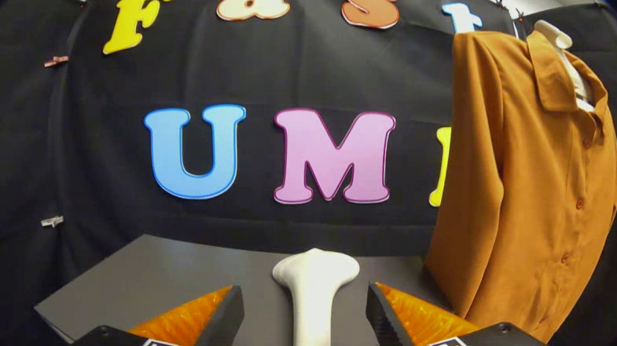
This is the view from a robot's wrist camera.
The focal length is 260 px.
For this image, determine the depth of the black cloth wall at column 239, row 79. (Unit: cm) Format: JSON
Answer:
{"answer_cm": 73.7}
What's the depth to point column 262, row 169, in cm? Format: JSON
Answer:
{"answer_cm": 78.6}
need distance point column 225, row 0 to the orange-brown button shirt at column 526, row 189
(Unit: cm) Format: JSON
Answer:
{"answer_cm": 101.2}
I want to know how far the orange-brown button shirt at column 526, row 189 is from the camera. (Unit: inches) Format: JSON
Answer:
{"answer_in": 9.0}
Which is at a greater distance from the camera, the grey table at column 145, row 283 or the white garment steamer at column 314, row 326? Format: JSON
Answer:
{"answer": "grey table"}
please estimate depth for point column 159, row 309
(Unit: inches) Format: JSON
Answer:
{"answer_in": 9.6}
